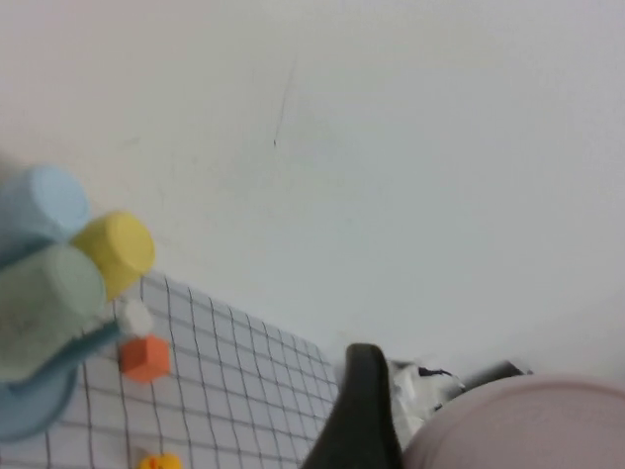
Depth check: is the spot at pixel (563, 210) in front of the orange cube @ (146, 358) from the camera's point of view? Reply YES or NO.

NO

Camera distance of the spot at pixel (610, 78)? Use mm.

It's roughly 637 mm from the lens.

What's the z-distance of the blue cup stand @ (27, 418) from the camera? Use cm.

Roughly 52.3 cm.

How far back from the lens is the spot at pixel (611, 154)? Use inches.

It's 29.1 in away.

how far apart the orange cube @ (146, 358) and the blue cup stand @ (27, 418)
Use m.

That's roughly 0.146 m.

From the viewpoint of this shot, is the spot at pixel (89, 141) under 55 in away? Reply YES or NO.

YES

